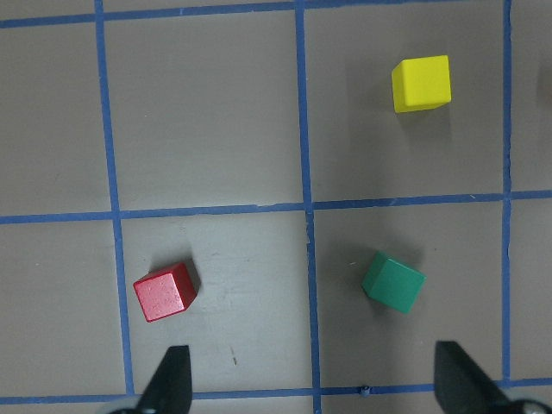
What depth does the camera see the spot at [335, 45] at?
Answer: Approximately 45.4 centimeters.
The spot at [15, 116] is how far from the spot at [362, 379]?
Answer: Approximately 53.0 centimeters.
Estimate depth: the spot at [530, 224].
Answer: Approximately 47.7 centimeters.
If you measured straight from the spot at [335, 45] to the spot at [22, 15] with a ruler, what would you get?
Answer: Approximately 35.7 centimeters.
